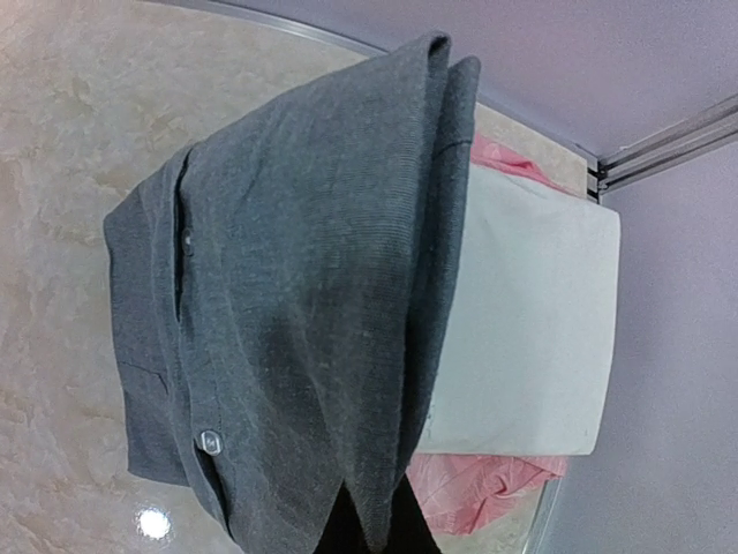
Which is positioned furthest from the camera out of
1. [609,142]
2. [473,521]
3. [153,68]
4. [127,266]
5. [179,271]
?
[609,142]

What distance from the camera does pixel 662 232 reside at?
0.353 metres

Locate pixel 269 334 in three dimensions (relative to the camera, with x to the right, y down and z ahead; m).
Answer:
(-0.035, 0.020, 0.130)

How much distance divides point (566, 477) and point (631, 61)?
44.3cm

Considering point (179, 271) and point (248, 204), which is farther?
point (179, 271)

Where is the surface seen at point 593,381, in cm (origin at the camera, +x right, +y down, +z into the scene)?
(20.2, 9.6, 31.1)

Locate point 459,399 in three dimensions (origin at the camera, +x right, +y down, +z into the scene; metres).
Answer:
(0.063, 0.089, 0.268)

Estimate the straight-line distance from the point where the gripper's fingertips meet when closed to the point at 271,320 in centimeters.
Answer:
6.2

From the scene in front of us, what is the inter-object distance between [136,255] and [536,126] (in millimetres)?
410

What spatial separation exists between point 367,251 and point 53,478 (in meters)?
0.318

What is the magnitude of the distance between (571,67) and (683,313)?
262 millimetres

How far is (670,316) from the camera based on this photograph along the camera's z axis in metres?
0.320

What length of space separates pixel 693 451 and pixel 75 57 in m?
0.665

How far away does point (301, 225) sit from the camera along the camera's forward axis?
11.6 centimetres

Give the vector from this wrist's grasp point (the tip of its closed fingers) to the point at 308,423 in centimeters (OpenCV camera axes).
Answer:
(-2.2, -0.4, 3.0)

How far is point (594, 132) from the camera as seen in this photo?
378mm

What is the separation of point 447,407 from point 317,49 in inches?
12.74

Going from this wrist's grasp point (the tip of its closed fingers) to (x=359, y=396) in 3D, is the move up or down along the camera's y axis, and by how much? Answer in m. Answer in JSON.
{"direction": "up", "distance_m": 0.023}

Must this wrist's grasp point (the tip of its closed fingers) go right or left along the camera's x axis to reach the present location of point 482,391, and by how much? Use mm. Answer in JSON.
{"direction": "right", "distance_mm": 81}

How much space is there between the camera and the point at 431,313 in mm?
88

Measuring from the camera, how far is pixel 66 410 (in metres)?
0.223

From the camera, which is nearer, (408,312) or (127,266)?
(408,312)

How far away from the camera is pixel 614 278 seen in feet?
1.088

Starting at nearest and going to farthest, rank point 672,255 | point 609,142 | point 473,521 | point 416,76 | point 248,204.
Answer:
1. point 416,76
2. point 248,204
3. point 473,521
4. point 672,255
5. point 609,142

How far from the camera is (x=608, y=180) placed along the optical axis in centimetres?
42.8

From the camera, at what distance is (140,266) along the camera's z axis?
0.240m

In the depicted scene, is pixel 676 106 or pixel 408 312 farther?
pixel 676 106
